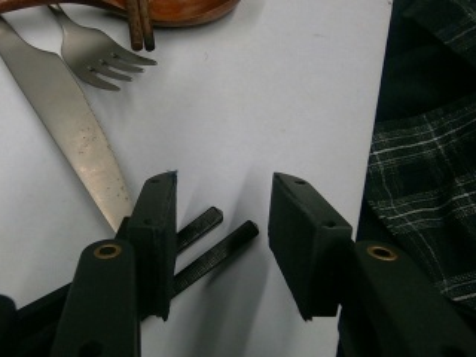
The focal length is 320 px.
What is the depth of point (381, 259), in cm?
6.4
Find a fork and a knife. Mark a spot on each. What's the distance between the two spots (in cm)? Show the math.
Fork: at (92, 54), depth: about 14.1 cm
Knife: at (43, 78), depth: about 13.6 cm
Difference in the image plane: about 2.3 cm
Depth difference = 14.1 - 13.6 = 0.5 cm
Total distance = sqrt(difference in the image plane^2 + depth difference^2) = sqrt(2.3^2 + 0.5^2) = 2.4 cm
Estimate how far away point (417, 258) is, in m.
0.178
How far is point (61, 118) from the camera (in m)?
0.129
